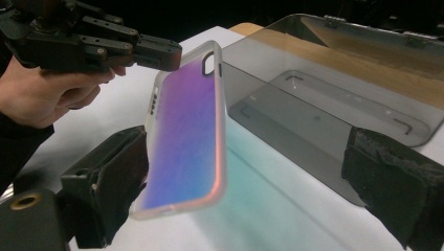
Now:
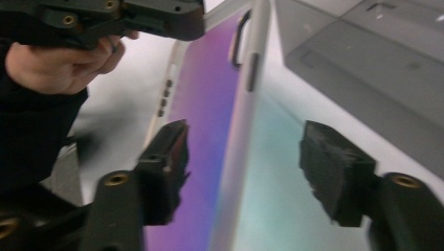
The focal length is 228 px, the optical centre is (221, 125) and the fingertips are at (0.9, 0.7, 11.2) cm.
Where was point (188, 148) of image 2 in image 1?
[148, 157]
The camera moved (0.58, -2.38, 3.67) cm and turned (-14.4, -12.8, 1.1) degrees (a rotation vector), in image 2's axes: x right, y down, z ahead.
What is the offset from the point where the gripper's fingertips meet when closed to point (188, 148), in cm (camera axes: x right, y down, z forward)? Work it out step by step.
In image 1: (148, 157)
Lens distortion: small
Without the rotation = (148, 157) rotated by (14.4, 12.8, -1.1) degrees = (202, 100)
Parallax in y = 100 - 148 = -48 px
Pixels from centre = 100 - 125 = -25 px
Depth = (focal length * move down - pixels from centre * move ahead) / parallax = (228 * (-2.38) - (-25) * 3.67) / (-48) = (-542.64 - (-91.75)) / (-48) = -450.89 / (-48) = 9.4 cm
Right of the camera = (x - centre x) * depth / focal length = (188 - 221) * 9.4 / 228 = -1.4 cm
Down from the camera = (y - centre y) * depth / focal length = (148 - 125) * 9.4 / 228 = 0.9 cm
From the fingertips = (right, down, depth) - fingertips = (-1.4, 0.9, 9.4) - (0.9, 0.7, 11.2) = (-2.3, 0.2, -1.8) cm
Would the fingertips close on that exact spot? maybe
